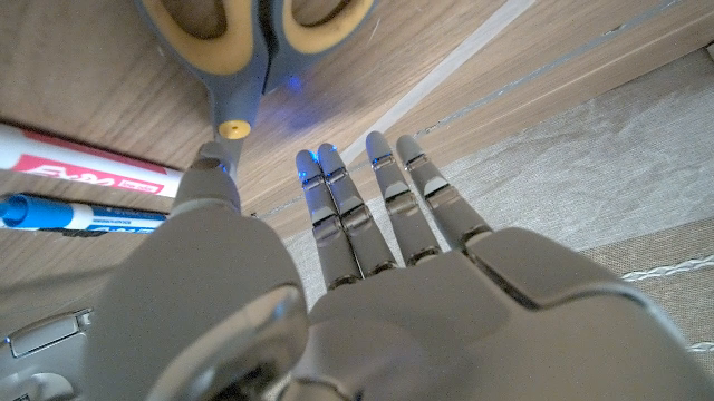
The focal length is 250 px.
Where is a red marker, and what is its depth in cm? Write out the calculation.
Location: (90, 172)
Edges: (83, 181), (91, 147)
Size in pixels = √((91 − 83)² + (181 − 147)²) = 35 px
Actual size ≈ 1.7 cm
Depth = focal length × actual size ÷ size in pixels = 250 × 1.7 ÷ 35 = 12.1 cm
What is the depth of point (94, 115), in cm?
11.6
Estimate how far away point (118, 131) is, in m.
0.130
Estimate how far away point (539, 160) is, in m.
0.459
